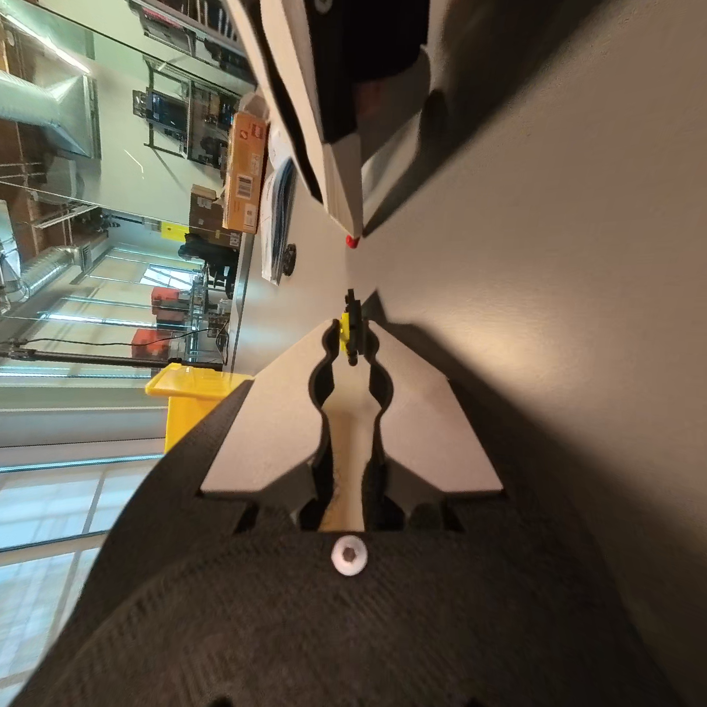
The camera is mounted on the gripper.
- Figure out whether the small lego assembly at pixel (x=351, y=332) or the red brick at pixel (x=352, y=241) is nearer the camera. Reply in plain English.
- Between the red brick at pixel (x=352, y=241) and the small lego assembly at pixel (x=351, y=332), the one closer to the camera is the small lego assembly.
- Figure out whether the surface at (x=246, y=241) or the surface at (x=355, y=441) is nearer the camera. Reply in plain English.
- Between the surface at (x=355, y=441) and the surface at (x=246, y=241), the one closer to the camera is the surface at (x=355, y=441).
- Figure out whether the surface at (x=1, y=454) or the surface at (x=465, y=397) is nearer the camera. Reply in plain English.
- Between the surface at (x=465, y=397) and the surface at (x=1, y=454), the one closer to the camera is the surface at (x=465, y=397).
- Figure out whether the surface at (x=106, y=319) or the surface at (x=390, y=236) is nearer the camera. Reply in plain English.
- Between the surface at (x=390, y=236) and the surface at (x=106, y=319), the one closer to the camera is the surface at (x=390, y=236).
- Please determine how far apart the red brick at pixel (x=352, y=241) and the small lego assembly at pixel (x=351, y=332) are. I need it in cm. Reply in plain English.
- Measured in 3D, the distance from the red brick at pixel (x=352, y=241) to the small lego assembly at pixel (x=351, y=332) is 7.0 centimetres.
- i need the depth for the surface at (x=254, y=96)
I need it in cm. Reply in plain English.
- Along the camera's viewing axis, the surface at (x=254, y=96) is 41.4 centimetres out.
